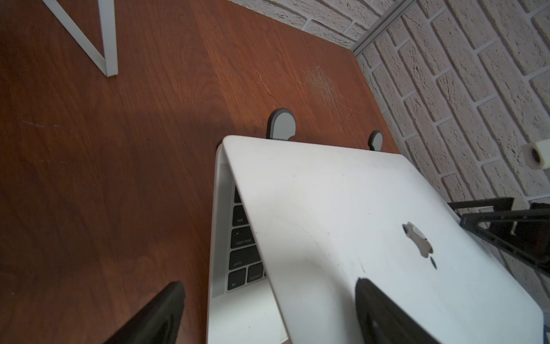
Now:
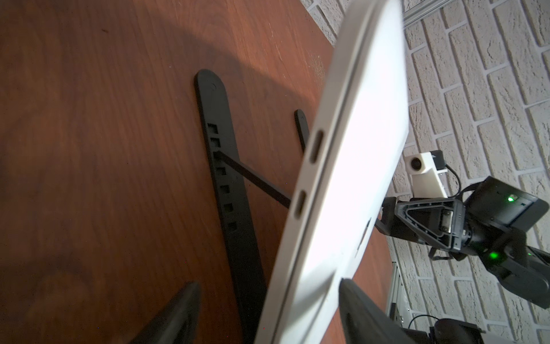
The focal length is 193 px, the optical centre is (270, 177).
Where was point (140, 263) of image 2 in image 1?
[176, 253]
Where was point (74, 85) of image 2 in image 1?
[139, 173]
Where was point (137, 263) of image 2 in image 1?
[174, 253]
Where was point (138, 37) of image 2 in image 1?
[164, 134]
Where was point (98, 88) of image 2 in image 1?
[148, 170]
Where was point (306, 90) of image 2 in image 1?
[300, 107]
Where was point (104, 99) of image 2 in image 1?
[152, 175]
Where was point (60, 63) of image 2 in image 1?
[133, 165]
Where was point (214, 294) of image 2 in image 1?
hidden
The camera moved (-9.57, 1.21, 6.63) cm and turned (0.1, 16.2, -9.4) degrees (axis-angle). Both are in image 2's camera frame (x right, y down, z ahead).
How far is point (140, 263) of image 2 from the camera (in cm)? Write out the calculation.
Match in image 1: (176, 253)
Lens distortion: small
With the camera's turn undone = (176, 253) rotated by (-0.1, -16.2, 9.4) degrees = (80, 245)
Shift in x = 80 - 140 = -60 px
Pixels from centre = 80 - 270 = -190 px
Depth = (focal length × move right - pixels from centre × move ahead) / shift = (193 × (-9.57) - (-190) × 6.63) / (-60) = (-1847.01 - (-1259.7)) / (-60) = -587.31 / (-60) = 9.8 cm
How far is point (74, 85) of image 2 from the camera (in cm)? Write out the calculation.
Match in image 1: (139, 173)
Lens distortion: small
With the camera's turn undone = (139, 173) rotated by (-0.1, -16.2, 9.4) degrees = (41, 139)
Shift in y = 139 - 85 = 54 px
Pixels from centre = 139 - 177 = -38 px
Depth = (focal length × move down - pixels from centre × move ahead) / shift = (193 × 1.21 - (-38) × 6.63) / 54 = (233.53 - (-251.94)) / 54 = 485.47 / 54 = 9.0 cm
